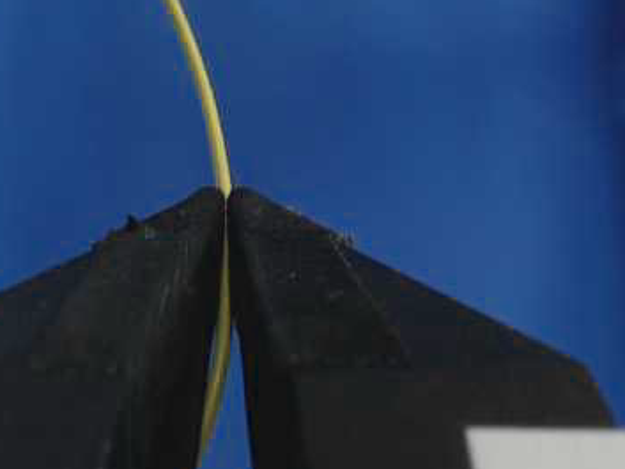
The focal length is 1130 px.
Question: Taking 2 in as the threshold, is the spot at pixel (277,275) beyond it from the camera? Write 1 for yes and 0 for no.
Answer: 1

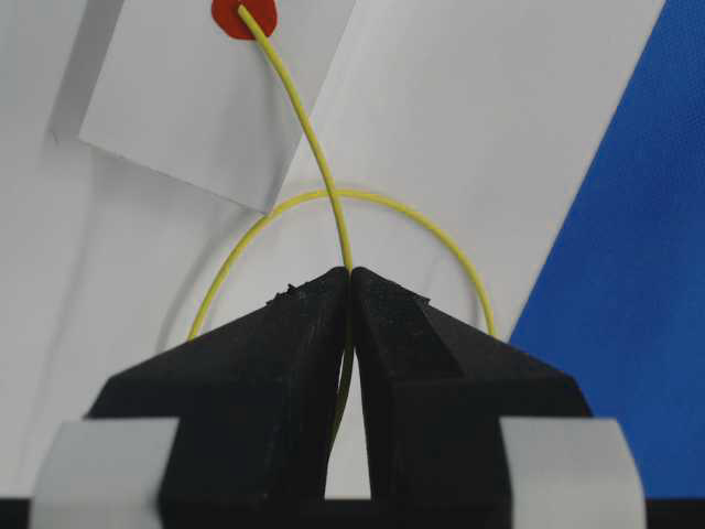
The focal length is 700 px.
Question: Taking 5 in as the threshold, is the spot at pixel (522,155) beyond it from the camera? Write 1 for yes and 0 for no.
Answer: 1

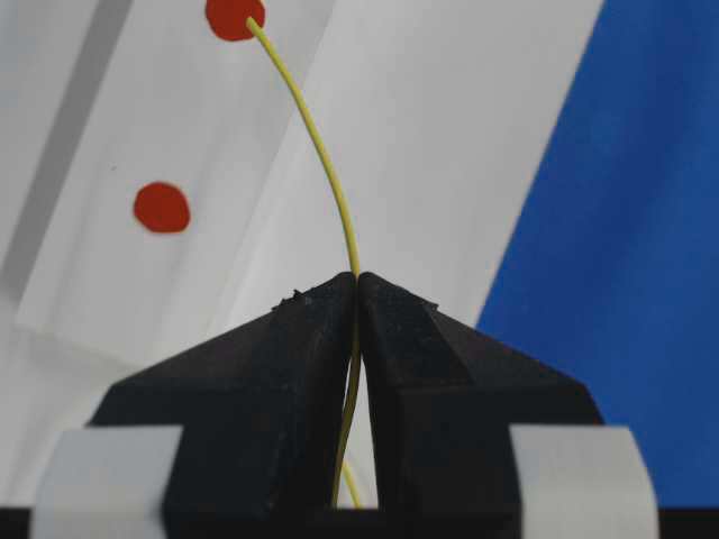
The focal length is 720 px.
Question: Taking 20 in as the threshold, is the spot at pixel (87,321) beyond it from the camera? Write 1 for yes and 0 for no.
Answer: 0

